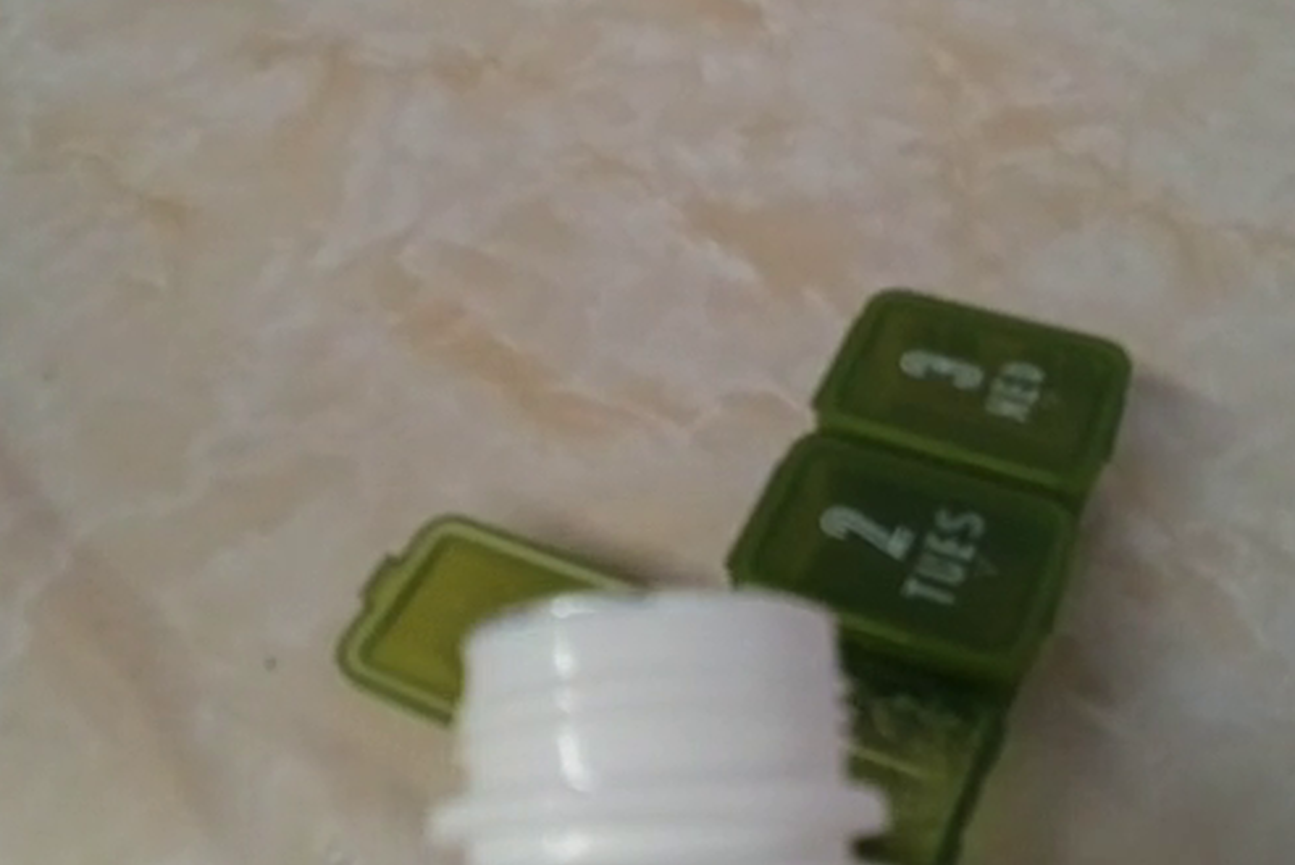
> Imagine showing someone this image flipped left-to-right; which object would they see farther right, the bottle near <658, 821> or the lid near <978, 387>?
The bottle
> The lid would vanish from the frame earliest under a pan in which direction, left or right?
Left
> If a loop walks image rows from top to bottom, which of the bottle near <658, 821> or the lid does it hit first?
The lid
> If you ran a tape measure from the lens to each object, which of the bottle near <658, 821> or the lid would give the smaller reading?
The bottle
